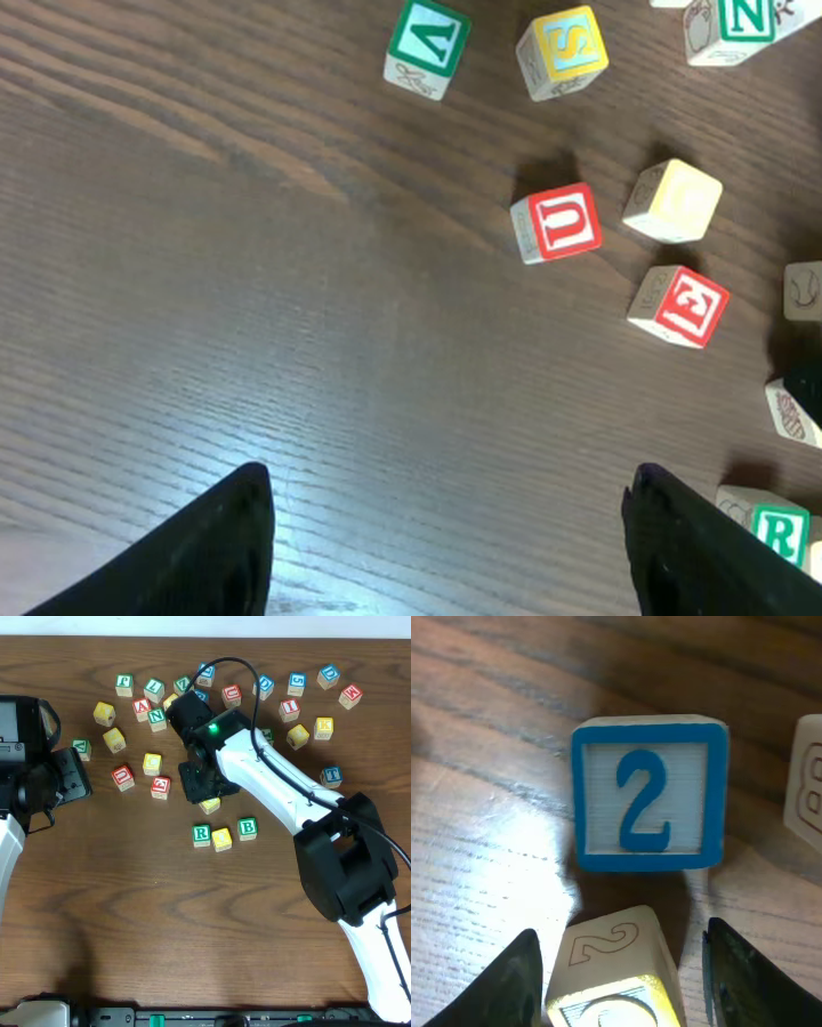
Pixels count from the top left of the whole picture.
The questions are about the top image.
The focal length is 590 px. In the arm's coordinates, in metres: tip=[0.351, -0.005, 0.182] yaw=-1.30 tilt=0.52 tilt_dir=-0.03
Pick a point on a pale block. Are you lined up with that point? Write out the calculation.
Pale block: pixel (673, 201)
Going straight down, the gripper lands at: (375, 375)
Error right in the image ≈ 0.134 m
Error up in the image ≈ 0.083 m
Image right, in the arm's axes = (cos(yaw), sin(yaw)) = (cos(-1.30), sin(-1.30)) = (0.267, -0.964)
Image up, in the arm's axes = (-sin(yaw), cos(yaw)) = (0.964, 0.267)
Move = error right · image right + error up · image up = 0.134 · (0.267, -0.964) + 0.083 · (0.964, 0.267) = (0.116, -0.107) m
New position = tip + move = (0.351, -0.005) + (0.116, -0.107) = (0.467, -0.112) m
Distance to move = √(0.116² + (-0.107)²) = 0.158 m
Lined up (within 0.02 m)? 0.158 ≥ 0.02, so no
